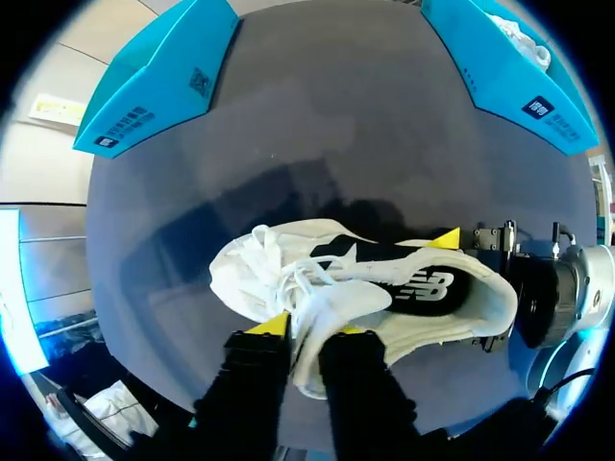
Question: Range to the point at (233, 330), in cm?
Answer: About 25 centimeters.

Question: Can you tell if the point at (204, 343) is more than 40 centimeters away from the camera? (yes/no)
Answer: No.

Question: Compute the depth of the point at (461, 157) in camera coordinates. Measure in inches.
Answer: About 7 inches.

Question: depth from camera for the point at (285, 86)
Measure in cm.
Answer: About 23 centimeters.

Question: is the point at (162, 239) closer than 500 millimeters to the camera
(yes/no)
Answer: Yes.

